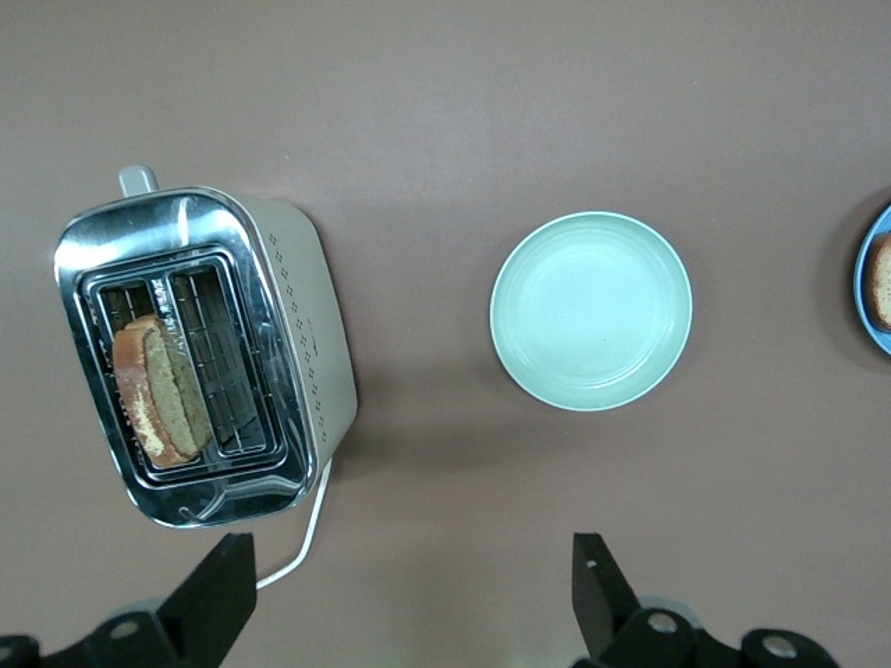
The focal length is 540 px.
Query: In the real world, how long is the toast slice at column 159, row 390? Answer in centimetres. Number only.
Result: 10.2
